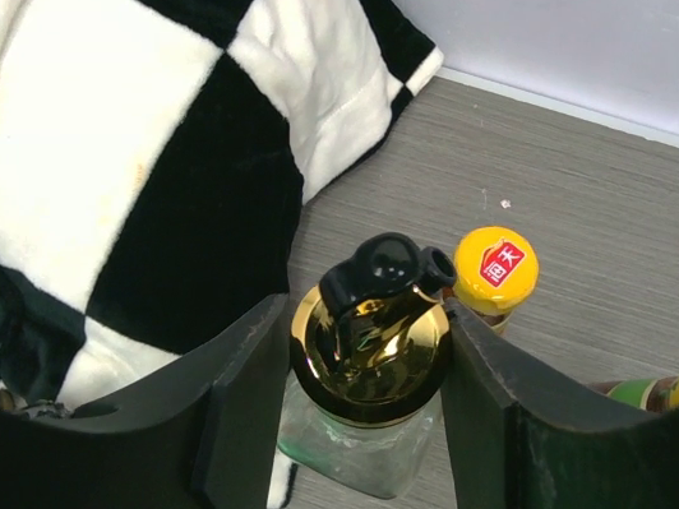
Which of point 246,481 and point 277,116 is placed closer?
point 246,481

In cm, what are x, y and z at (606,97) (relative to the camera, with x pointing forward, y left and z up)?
(46.8, -23.5, 13.8)

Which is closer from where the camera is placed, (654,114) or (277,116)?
(277,116)

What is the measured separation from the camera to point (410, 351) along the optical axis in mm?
123

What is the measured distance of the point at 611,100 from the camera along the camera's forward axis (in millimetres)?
467

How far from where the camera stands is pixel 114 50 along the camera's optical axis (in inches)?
10.48

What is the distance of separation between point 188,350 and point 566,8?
367 millimetres

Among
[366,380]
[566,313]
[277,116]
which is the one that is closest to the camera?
[366,380]

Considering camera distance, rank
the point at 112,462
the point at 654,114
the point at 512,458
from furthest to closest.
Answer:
the point at 654,114
the point at 512,458
the point at 112,462

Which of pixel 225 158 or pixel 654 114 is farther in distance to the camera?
pixel 654 114

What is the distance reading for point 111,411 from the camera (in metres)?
0.076

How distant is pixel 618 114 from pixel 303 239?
11.90 inches

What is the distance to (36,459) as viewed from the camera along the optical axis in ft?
0.148

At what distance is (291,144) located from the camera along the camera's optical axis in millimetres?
349

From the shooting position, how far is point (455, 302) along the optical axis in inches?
5.35

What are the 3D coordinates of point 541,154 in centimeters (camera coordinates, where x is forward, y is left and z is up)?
(44.8, -16.8, 8.3)

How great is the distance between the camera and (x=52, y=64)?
25.8 cm

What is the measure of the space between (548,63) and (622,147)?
96 mm

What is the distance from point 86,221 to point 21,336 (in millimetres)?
85

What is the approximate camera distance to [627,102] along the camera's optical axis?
46.4cm

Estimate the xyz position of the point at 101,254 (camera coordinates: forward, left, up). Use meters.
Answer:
(0.264, 0.111, 0.000)

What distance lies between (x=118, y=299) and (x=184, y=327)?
0.034m

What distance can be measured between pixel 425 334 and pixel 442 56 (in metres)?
0.391
